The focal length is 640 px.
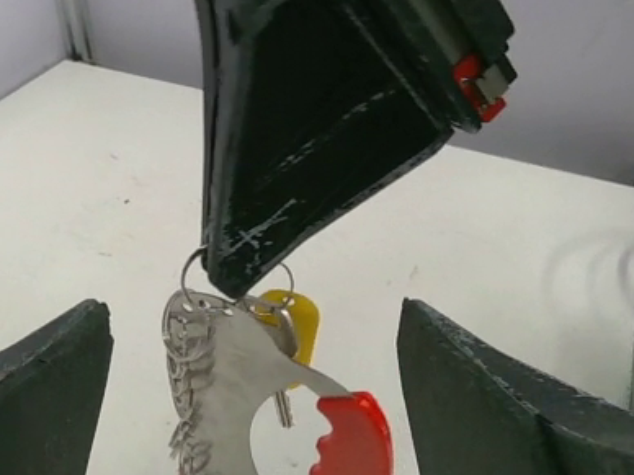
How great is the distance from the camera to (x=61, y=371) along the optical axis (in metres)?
0.106

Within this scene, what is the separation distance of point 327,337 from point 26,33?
58.7 centimetres

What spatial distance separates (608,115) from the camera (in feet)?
2.199

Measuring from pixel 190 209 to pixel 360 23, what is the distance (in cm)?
45.5

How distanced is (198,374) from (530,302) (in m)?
0.366

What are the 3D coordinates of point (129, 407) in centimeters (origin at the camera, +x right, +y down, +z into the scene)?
(-12.7, 11.5, 42.5)

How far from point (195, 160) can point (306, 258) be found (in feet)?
0.603

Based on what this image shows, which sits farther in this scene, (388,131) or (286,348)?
(286,348)

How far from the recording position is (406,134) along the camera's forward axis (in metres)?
0.179

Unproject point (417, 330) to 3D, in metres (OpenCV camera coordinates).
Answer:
(0.020, 0.019, 0.133)

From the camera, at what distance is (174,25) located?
2.618 feet

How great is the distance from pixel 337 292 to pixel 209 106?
0.349 metres

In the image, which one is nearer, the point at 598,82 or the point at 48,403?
the point at 48,403

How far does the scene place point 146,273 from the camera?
523 mm

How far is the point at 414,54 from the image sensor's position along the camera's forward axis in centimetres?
15.6

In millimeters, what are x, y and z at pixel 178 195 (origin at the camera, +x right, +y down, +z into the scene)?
(-133, -41, 605)

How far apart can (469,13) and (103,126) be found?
61.2 centimetres

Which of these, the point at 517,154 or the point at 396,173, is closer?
the point at 396,173

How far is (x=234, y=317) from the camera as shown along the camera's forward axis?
0.196 m

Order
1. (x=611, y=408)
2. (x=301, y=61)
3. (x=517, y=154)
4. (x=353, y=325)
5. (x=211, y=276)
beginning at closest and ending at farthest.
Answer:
(x=611, y=408), (x=301, y=61), (x=211, y=276), (x=353, y=325), (x=517, y=154)

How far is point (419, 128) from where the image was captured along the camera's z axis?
6.99 inches

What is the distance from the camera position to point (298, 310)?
0.205 meters

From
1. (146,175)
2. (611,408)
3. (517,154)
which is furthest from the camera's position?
(517,154)
